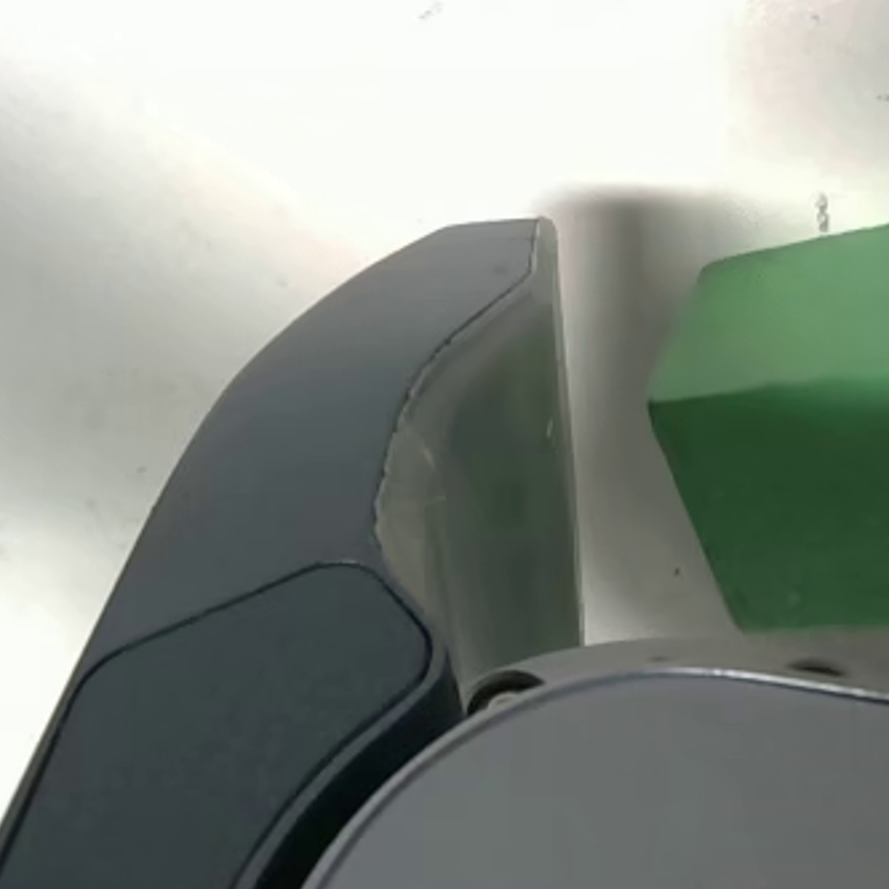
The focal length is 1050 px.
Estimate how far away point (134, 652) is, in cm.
7.2
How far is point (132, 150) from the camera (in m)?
0.190
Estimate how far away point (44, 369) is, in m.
0.230
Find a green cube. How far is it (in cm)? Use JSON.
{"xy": [834, 407], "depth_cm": 11.9}
